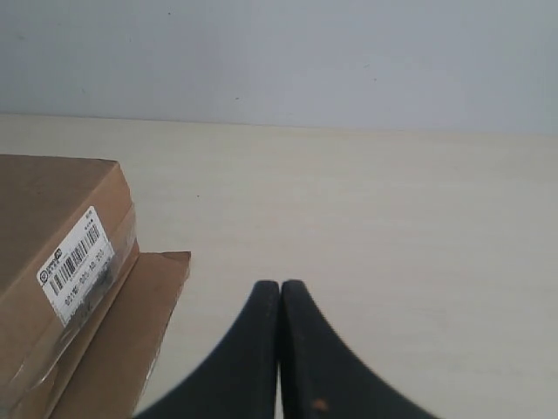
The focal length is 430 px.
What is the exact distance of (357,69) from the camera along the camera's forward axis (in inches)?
25.72

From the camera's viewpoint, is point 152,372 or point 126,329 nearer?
point 152,372

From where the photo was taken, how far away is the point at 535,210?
51.8cm

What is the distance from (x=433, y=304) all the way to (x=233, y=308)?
0.177 metres

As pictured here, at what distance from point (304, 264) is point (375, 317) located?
0.286 ft

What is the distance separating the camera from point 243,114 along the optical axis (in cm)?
70.8

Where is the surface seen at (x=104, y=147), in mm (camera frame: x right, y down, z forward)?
(-253, -67, 631)

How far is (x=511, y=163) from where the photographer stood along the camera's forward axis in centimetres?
62.1

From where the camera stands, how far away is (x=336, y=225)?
47.9cm

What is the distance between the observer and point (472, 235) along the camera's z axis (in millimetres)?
472

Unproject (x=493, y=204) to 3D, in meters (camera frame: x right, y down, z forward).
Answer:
(0.262, 0.014, 0.526)

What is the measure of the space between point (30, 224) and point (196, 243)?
0.180 meters

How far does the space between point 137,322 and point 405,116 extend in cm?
52.2

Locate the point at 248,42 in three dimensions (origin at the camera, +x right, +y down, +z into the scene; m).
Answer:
(-0.043, -0.224, 0.642)

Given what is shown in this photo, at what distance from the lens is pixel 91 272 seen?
313mm

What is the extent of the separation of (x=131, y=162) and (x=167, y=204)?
4.93 inches

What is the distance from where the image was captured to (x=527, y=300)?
0.391 metres

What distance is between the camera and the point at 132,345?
13.06 inches

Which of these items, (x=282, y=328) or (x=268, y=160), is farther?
(x=268, y=160)

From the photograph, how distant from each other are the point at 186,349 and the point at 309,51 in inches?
18.41

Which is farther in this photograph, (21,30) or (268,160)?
(21,30)

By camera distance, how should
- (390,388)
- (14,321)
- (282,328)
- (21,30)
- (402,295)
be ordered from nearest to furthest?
(390,388)
(282,328)
(14,321)
(402,295)
(21,30)

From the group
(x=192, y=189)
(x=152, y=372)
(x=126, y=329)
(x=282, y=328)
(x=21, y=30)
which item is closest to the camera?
(x=282, y=328)
